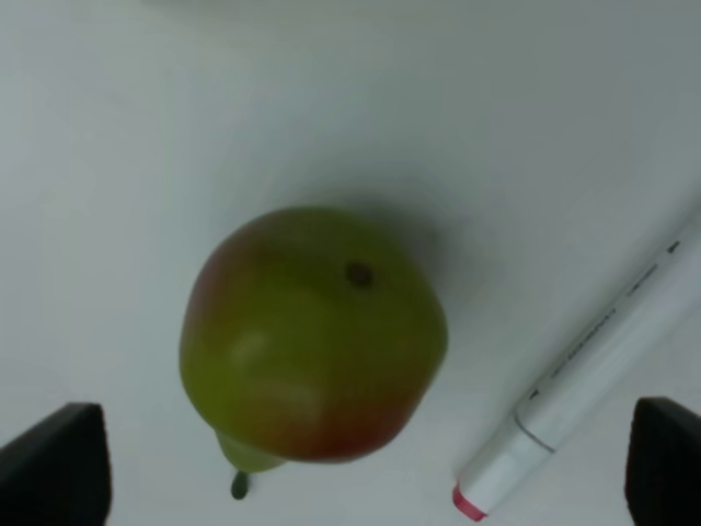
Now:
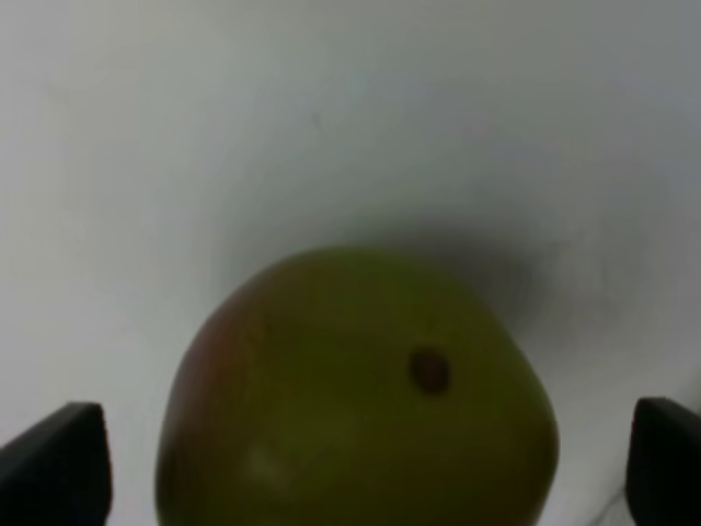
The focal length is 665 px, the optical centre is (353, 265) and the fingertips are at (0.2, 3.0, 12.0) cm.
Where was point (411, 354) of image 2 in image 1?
[347, 265]
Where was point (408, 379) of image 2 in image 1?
[344, 278]
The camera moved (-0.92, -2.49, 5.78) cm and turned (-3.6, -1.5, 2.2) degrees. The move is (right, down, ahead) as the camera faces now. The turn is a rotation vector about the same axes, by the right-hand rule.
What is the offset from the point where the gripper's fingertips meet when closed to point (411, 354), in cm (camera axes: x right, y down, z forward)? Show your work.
Same point in image 1: (347, 265)
Lens distortion: small
Without the rotation = (347, 265) rotated by (3.6, 1.5, -2.2) degrees = (364, 223)
Disparity in y = 223 − 354 = -131 px
Pixels from centre = 223 − 265 = -42 px
Depth = (focal length × move down − pixels from centre × move ahead) / disparity = (665 × (-2.49) − (-42) × 5.78) / (-131) = (-1655.85 − (-242.76)) / (-131) = -1413.09 / (-131) = 10.8 cm
Right of the camera = (x − centre x) × depth / focal length = (411 − 353) × 10.8 / 665 = 0.9 cm
Down from the camera = (y − centre y) × depth / focal length = (354 − 265) × 10.8 / 665 = 1.4 cm
Offset = (right, down, depth) − fingertips = (0.9, 1.4, 10.8) − (0.2, 3.0, 12.0) = (0.7, -1.6, -1.2) cm
Is that point where the fingertips would close? no
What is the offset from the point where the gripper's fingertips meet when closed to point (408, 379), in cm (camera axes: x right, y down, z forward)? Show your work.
Same point in image 1: (344, 278)
Lens distortion: small
Without the rotation = (344, 278) rotated by (3.6, 1.5, -2.2) degrees = (361, 236)
Disparity in y = 236 − 379 = -143 px
Pixels from centre = 236 − 265 = -29 px
Depth = (focal length × move down − pixels from centre × move ahead) / disparity = (665 × (-2.49) − (-29) × 5.78) / (-143) = (-1655.85 − (-167.62)) / (-143) = -1488.23 / (-143) = 10.4 cm
Right of the camera = (x − centre x) × depth / focal length = (408 − 353) × 10.4 / 665 = 0.9 cm
Down from the camera = (y − centre y) × depth / focal length = (379 − 265) × 10.4 / 665 = 1.8 cm
Offset = (right, down, depth) − fingertips = (0.9, 1.8, 10.4) − (0.2, 3.0, 12.0) = (0.7, -1.2, -1.6) cm
Is that point where the fingertips would close? maybe
